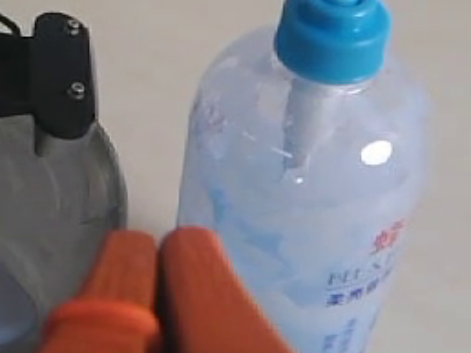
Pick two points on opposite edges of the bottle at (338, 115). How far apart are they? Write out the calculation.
Real size ≈ 8.0 cm
Opposite edges: (196, 97), (424, 127)
Size in pixels = √((424 - 196)² + (127 - 97)²) = 230 px
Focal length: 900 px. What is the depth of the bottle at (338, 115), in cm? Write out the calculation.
Distance = focal length · real size / size in pixels = 900 · 8.0 / 230 = 31.3 cm
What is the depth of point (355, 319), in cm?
34.0
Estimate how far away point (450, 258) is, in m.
0.487
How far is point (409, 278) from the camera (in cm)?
47.5
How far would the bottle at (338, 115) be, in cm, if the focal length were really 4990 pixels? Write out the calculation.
Distance = focal length · real size / size in pixels = 4990 · 8.0 / 230 = 173.6 cm
